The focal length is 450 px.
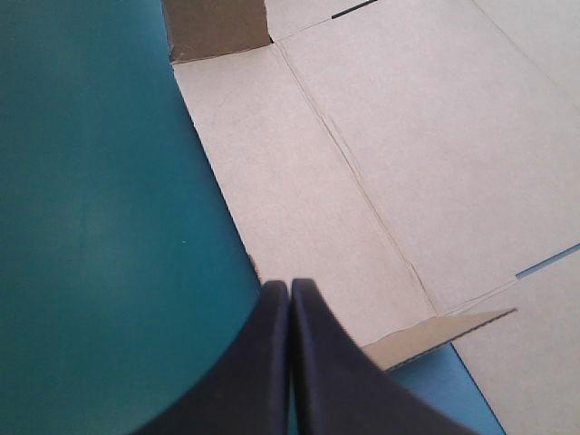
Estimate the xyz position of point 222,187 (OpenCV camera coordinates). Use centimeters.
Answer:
(-5.1, -0.7, 36.1)

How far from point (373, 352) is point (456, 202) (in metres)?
0.132

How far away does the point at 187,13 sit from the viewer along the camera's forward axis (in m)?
0.388

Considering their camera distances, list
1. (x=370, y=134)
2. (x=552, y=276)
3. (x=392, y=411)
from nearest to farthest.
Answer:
1. (x=392, y=411)
2. (x=552, y=276)
3. (x=370, y=134)

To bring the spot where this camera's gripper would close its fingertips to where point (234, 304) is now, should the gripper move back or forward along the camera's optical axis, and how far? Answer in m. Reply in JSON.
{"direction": "forward", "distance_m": 0.198}

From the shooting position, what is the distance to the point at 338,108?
38.6 cm

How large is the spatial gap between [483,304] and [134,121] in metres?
0.320

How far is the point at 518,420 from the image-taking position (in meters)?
0.267

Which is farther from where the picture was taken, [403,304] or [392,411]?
[403,304]

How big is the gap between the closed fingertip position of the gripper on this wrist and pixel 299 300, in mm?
20

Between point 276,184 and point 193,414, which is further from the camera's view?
point 276,184

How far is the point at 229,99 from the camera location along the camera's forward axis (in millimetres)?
403

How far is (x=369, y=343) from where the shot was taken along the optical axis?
0.295 meters

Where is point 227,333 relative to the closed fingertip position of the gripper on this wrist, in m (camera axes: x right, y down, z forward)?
(-0.042, 0.064, 0.190)

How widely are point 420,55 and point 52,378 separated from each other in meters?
0.386

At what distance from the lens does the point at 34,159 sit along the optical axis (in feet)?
1.316

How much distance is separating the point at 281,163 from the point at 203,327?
141 millimetres

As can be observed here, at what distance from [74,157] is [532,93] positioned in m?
0.390

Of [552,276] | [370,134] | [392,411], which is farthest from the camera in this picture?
[370,134]

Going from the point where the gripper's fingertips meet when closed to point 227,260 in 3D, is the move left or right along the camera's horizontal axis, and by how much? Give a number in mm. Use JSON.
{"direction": "left", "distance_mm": 45}

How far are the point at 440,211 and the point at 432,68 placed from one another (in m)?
0.138

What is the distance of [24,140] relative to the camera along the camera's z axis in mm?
413

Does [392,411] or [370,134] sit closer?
[392,411]

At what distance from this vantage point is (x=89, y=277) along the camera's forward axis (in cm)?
34.2

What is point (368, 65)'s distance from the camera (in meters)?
0.403

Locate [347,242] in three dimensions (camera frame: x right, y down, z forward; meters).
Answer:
(0.045, 0.035, 0.329)

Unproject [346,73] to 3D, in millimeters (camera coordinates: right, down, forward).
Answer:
(54, -109, 402)
